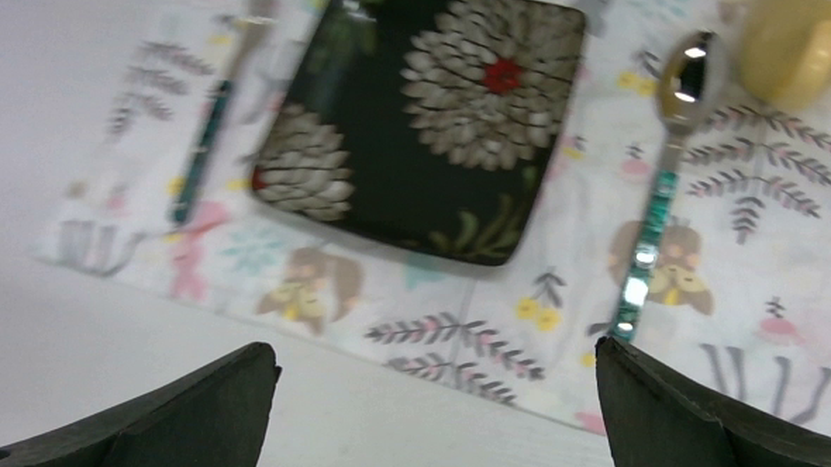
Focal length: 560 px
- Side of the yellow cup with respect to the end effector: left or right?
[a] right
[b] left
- a
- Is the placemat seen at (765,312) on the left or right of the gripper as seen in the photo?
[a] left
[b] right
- b
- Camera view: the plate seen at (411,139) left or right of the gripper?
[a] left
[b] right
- a
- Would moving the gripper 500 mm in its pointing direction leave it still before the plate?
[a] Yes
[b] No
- b
